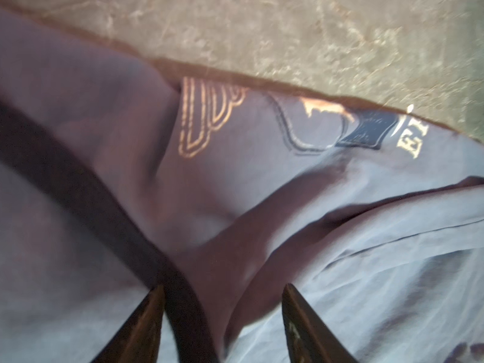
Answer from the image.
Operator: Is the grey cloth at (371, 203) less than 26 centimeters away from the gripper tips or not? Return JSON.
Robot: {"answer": true}
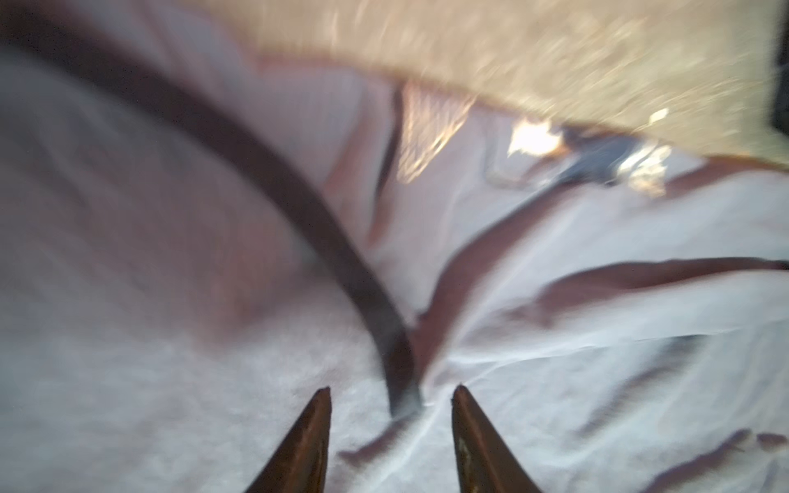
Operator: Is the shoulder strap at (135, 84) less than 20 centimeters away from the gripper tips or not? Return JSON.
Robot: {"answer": true}
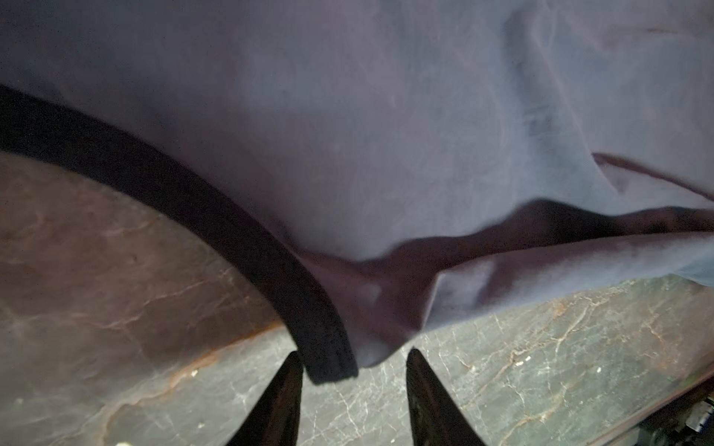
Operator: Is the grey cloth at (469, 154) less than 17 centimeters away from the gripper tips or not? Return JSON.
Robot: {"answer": true}
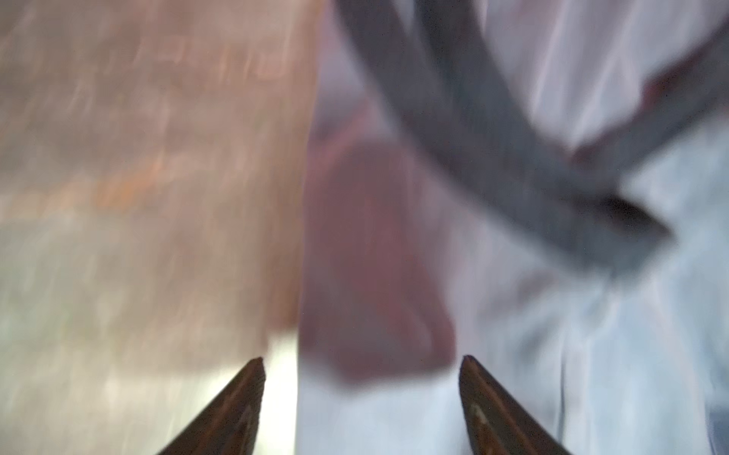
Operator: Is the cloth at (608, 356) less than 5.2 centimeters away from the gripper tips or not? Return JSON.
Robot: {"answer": false}
